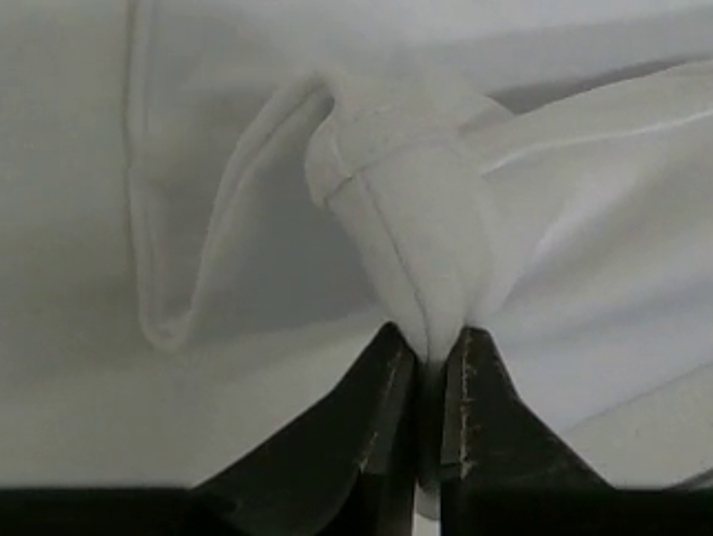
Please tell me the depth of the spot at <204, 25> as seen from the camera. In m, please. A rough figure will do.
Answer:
0.20 m
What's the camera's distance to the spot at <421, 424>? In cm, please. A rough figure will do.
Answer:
13 cm
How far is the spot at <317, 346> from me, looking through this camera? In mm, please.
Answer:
254 mm
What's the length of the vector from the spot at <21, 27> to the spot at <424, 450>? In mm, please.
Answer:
127 mm
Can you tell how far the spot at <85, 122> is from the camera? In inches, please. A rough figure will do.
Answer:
8 in
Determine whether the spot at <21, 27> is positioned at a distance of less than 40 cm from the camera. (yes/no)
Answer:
Yes
